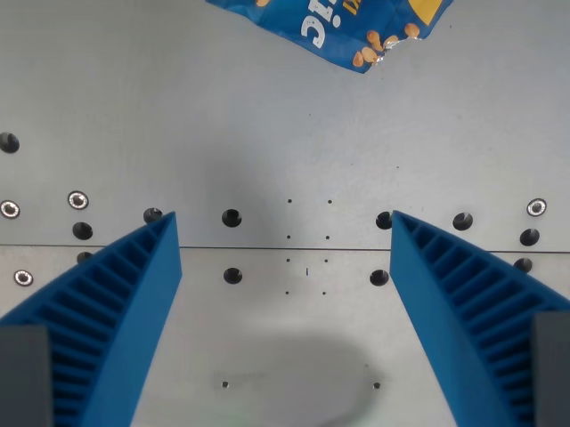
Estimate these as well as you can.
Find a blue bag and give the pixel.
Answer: <343, 28>
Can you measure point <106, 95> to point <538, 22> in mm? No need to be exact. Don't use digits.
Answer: three hundred forty-seven millimetres
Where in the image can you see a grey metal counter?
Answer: <267, 116>
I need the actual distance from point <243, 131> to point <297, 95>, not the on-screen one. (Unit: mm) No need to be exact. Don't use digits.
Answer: fifty-four millimetres
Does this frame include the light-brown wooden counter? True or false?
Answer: false
